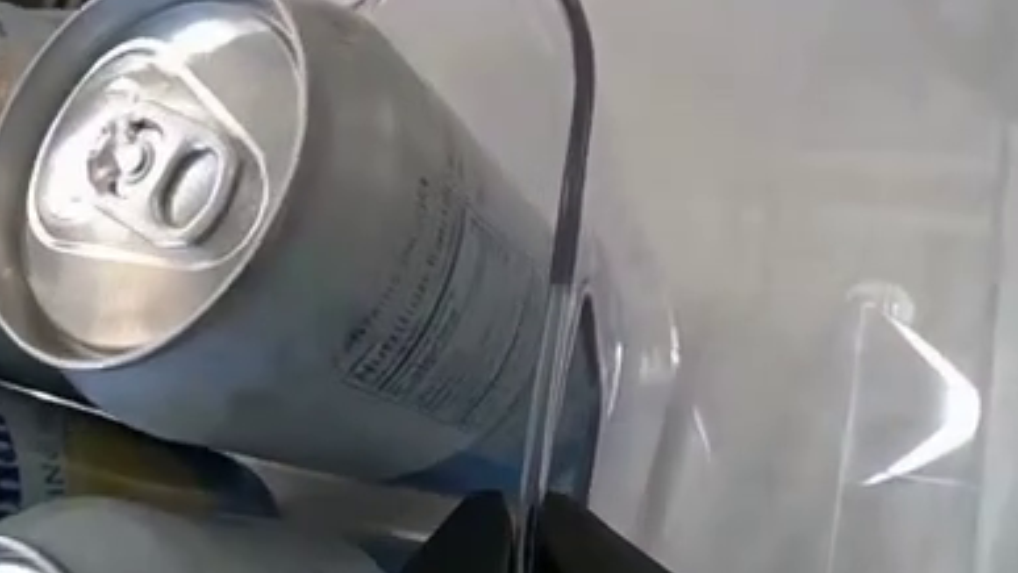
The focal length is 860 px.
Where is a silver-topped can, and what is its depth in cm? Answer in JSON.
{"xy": [266, 245], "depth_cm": 9.4}
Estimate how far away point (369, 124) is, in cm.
10.1
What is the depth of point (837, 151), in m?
0.22
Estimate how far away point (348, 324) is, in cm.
10.8
